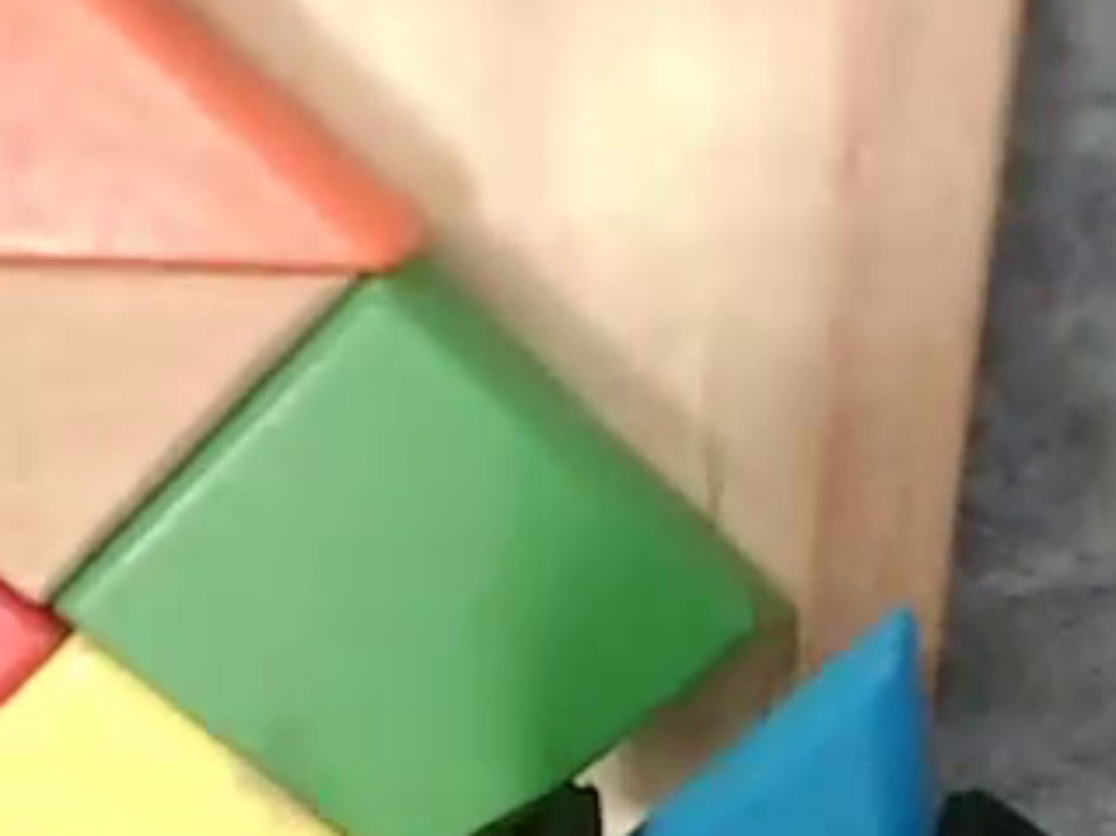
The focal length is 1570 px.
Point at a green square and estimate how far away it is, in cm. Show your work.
Pixel: (414, 578)
Edge pixels: (228, 417), (589, 763)
Span in pixels = √((589 - 228)² + (763 - 417)²) = 500 px
Real span ≈ 3.6 cm
Distance from the camera = focal length · real span / span in pixels = 1570 · 3.6 / 500 = 11.3 cm
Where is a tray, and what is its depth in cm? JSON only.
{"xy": [939, 211], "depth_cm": 10.1}
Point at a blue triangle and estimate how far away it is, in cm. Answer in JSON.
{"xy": [799, 809], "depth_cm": 11.1}
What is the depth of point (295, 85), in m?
0.10
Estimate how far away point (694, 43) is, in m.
0.10
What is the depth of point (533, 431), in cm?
10.6
